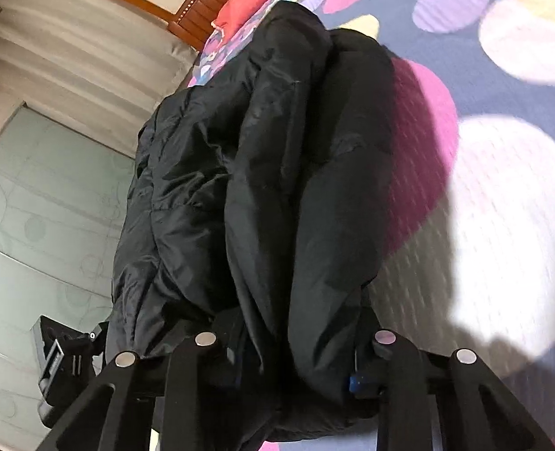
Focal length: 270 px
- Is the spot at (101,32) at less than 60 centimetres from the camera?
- nope
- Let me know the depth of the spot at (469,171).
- 10.6 centimetres
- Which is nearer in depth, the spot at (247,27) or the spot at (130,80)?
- the spot at (247,27)
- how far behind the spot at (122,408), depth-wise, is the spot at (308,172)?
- 5.9 centimetres
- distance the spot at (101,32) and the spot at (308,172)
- 224.5 centimetres
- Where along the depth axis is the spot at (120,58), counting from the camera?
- 152.8 centimetres
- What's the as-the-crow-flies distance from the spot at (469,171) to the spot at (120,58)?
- 227.8 centimetres
